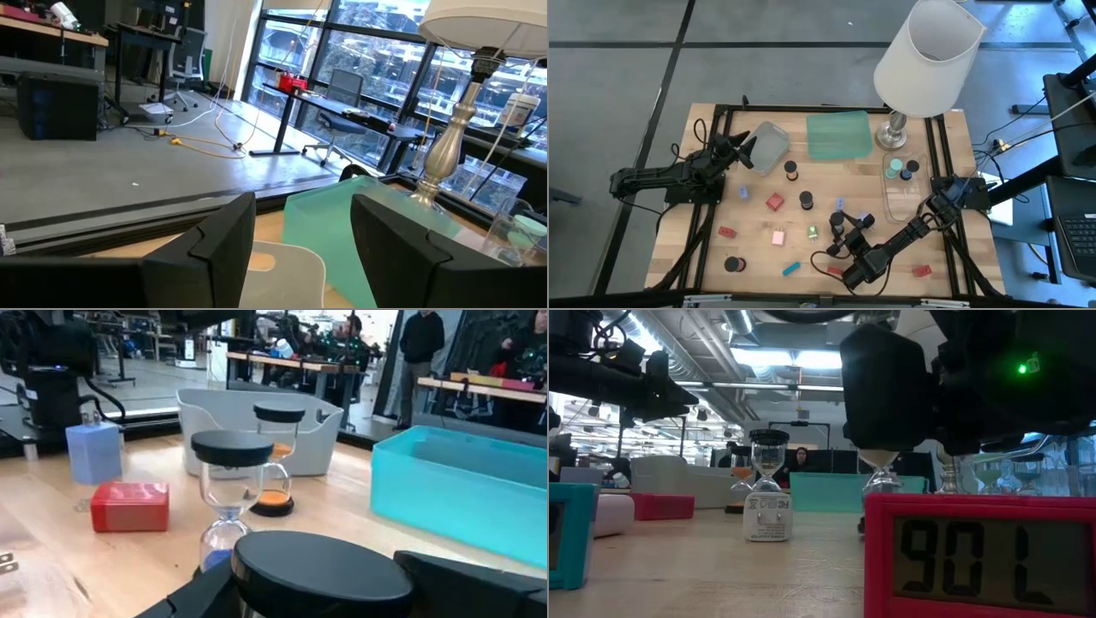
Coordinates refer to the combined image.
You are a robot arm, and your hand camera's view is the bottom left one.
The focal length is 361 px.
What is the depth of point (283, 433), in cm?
31.7
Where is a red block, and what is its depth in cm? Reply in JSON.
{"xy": [128, 506], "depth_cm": 28.0}
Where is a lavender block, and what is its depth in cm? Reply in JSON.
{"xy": [93, 450], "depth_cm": 35.9}
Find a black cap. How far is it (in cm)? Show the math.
Location: (314, 576)
Endpoints: (232, 564), (409, 608)
Apparent size = √((409 − 232)² + (608 − 564)²) = 182 px
Actual size ≈ 4.2 cm
Distance = focal length × actual size ÷ apparent size = 361 × 4.2 ÷ 182 = 8.3 cm
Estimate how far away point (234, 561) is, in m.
0.088
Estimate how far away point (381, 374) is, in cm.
541.8
